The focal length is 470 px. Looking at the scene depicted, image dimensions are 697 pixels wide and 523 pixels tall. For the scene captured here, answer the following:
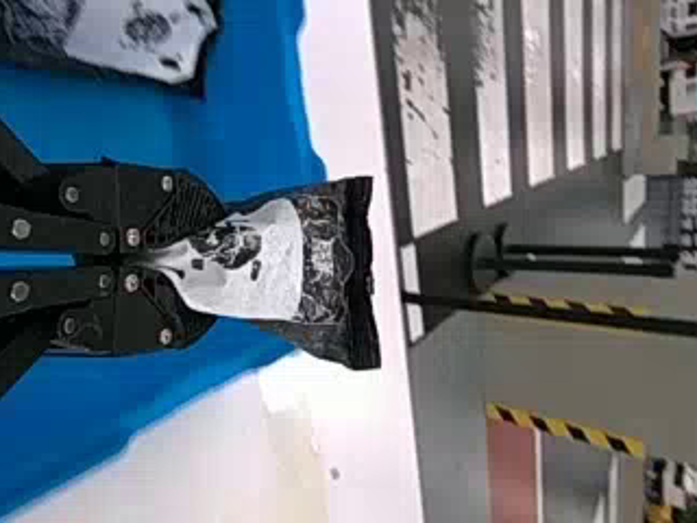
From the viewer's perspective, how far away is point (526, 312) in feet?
5.04

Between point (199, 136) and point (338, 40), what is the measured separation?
182 mm

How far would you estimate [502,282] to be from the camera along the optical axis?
8.674 ft

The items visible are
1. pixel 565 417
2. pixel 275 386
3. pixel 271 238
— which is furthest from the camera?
pixel 565 417

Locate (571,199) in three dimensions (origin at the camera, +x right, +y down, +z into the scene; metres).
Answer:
(1.869, -0.520, 3.838)

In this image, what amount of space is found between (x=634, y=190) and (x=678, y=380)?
5.36 metres

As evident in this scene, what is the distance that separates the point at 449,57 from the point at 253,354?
2143mm

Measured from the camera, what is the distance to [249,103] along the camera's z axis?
1.022 ft

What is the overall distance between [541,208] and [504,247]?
0.81 meters

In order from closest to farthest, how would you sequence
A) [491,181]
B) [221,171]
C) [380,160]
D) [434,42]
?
[221,171] < [380,160] < [434,42] < [491,181]

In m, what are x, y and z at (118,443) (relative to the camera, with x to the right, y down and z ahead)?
(-0.107, 0.085, 0.224)

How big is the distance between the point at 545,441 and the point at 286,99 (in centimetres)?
378.1

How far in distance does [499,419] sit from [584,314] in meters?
1.35

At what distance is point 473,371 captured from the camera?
97.31 inches

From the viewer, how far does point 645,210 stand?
7.20 m

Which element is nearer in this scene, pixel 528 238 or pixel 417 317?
pixel 417 317

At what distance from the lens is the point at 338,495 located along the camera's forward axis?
46.6 cm

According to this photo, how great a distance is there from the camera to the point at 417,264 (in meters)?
2.00

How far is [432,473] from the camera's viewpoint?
7.185 ft

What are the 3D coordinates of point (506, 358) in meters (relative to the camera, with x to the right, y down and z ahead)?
(0.839, 0.515, 2.459)

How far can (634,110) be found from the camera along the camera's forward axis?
568.4 centimetres

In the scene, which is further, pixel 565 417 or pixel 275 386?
pixel 565 417

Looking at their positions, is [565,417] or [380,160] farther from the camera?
[565,417]
